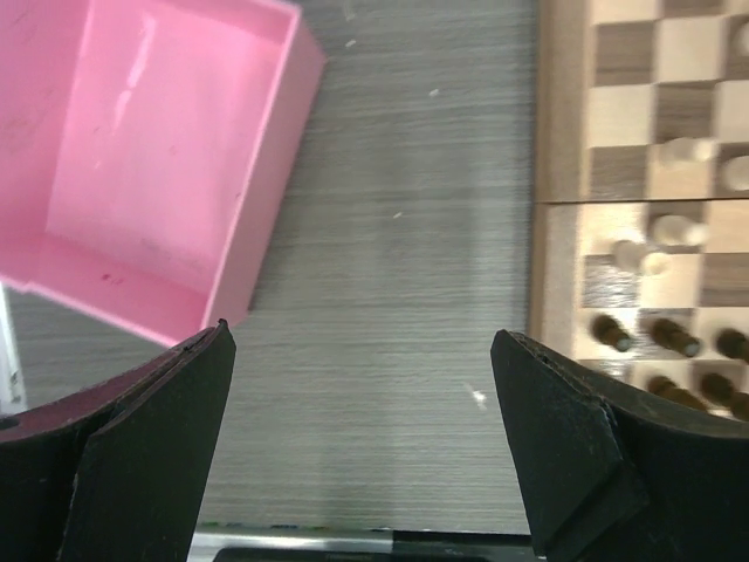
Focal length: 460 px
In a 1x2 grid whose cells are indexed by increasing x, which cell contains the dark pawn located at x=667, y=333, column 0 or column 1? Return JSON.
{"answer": "column 1"}

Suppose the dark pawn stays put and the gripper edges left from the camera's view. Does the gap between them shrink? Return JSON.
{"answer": "no"}

